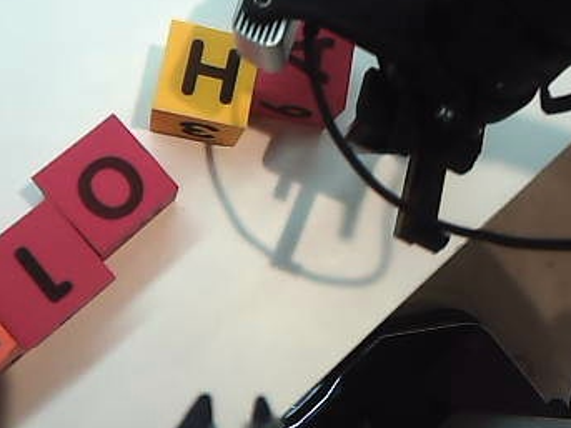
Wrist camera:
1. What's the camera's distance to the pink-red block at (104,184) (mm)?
About 375 millimeters
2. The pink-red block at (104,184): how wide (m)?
About 0.050 meters
